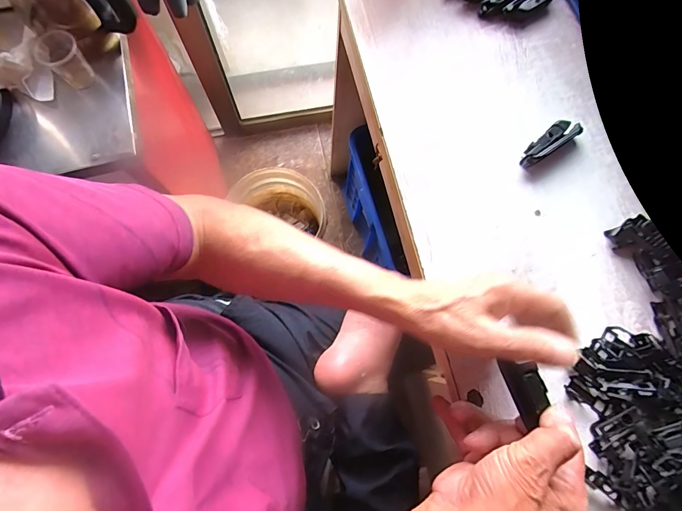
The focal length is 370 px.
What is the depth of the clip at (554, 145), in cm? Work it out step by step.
Endpoints: (519, 164), (579, 123)
True span ≈ 7.9 cm
Span in pixels = √((579 − 519)² + (164 − 123)²) = 73 px
Distance = focal length × true span ÷ span in pixels = 370 × 7.9 ÷ 73 = 40.0 cm
